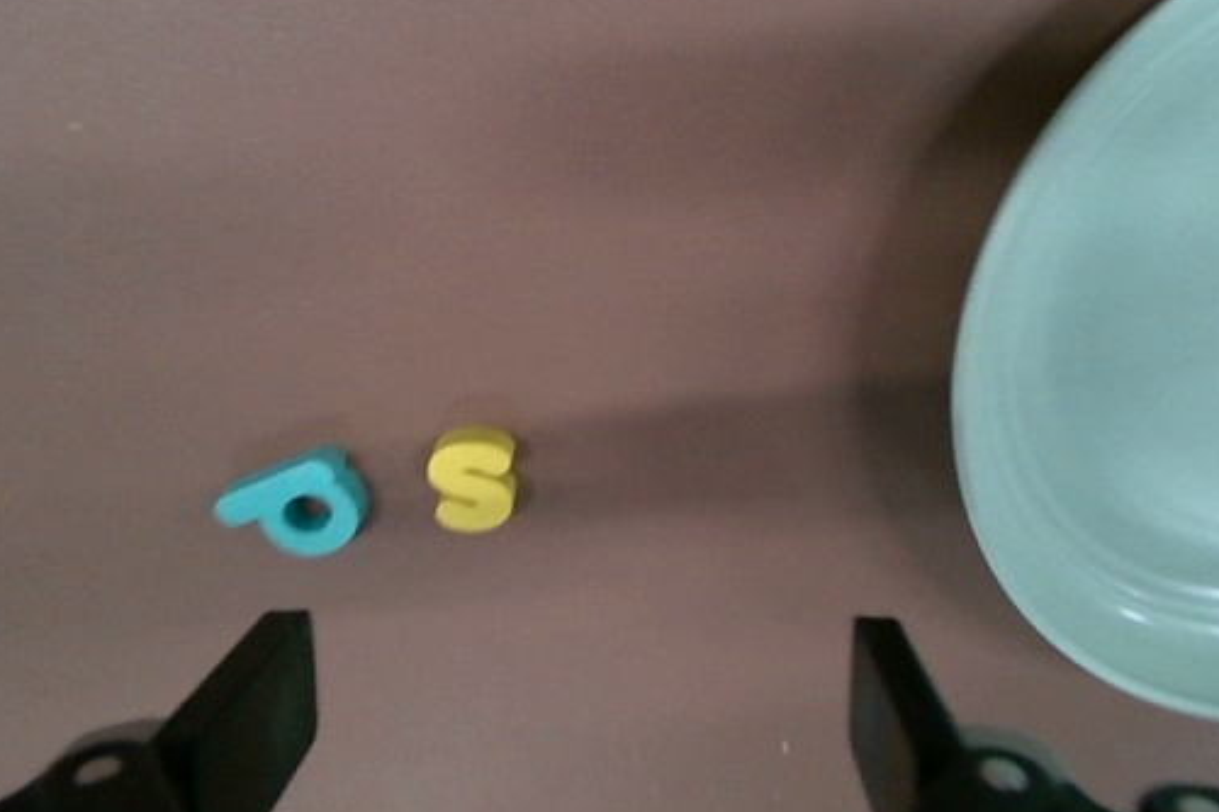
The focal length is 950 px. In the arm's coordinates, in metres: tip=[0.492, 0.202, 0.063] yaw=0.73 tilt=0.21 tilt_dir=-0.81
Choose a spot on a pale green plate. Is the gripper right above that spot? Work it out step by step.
Pale green plate: at (1191, 353)
Spot straight below the gripper: (603, 449)
Offset right in the image ~ 0.138 m
Offset up in the image ~ 0.024 m
Image right, in the arm's axes = (cos(yaw), sin(yaw)) = (cos(0.73), sin(0.73)) = (0.745, 0.667)
Image up, in the arm's axes = (-sin(yaw), cos(yaw)) = (-0.667, 0.745)
Move = offset right * image right + offset up * image up = 0.138 * (0.745, 0.667) + 0.024 * (-0.667, 0.745) = (0.087, 0.110) m
Target = tip + move = (0.492, 0.202) + (0.087, 0.110) = (0.579, 0.312) m
Distance to move = sqrt(0.087**2 + 0.110**2) = 0.140 m
Lined up (within 0.02 m)? 0.140 >= 0.02, so no
